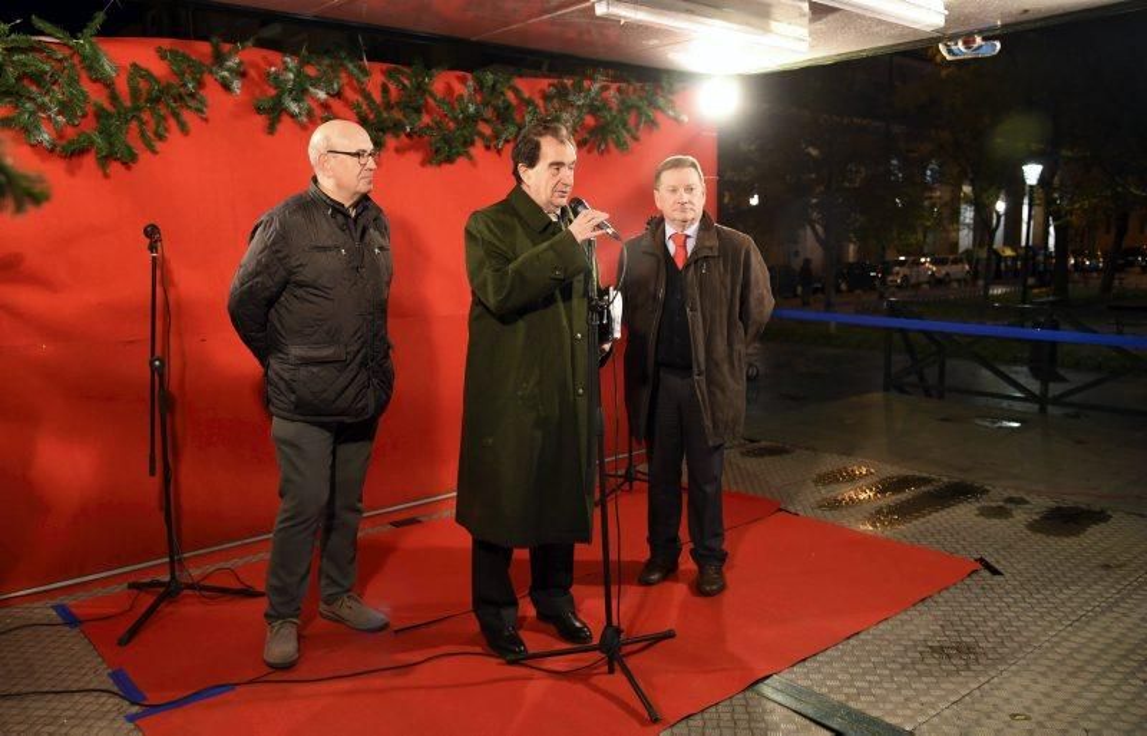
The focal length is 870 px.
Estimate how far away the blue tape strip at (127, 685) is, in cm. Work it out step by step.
Edge pixels: (111, 669), (140, 702)
Actual size ≈ 16.8 cm
Size in pixels = √((140 - 111)² + (702 - 669)²) = 44 px
Distance = focal length × actual size / size in pixels = 870 × 16.8 / 44 = 332.2 cm
